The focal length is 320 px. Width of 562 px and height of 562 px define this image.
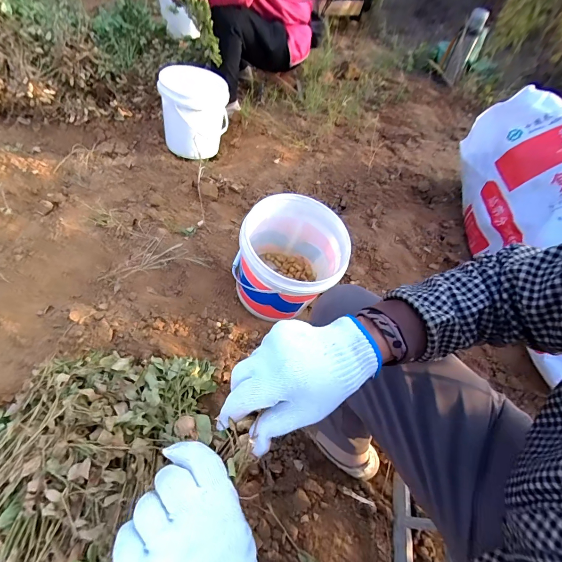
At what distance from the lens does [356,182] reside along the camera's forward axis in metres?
1.22

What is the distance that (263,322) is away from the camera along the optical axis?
2.870ft

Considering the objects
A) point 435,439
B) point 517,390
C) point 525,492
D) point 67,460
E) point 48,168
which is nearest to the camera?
point 525,492

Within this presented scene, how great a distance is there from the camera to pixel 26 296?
0.90 metres

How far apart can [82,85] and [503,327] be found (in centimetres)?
163.9

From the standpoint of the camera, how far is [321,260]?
908 mm

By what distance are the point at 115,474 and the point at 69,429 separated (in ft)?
0.37

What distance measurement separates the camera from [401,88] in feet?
5.76

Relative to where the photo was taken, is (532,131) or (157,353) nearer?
(157,353)

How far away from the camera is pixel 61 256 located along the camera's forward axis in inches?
38.20

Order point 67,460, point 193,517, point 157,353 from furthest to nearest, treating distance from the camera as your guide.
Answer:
1. point 157,353
2. point 67,460
3. point 193,517

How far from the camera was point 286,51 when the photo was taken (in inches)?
50.57

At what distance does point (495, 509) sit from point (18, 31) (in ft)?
6.29

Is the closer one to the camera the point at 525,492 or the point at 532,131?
the point at 525,492

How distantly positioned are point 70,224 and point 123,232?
0.17 meters

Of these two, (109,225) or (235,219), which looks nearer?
(109,225)

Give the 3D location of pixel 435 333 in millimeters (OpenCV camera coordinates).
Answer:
(152, 52, 322)

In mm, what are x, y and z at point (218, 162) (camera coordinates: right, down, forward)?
(-253, -480, 1297)

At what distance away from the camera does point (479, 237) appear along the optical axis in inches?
41.81

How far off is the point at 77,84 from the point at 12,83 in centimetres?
23.0

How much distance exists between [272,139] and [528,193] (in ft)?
2.94

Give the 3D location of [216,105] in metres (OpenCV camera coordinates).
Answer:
(-0.242, -0.659, 1.202)

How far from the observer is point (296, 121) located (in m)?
1.38
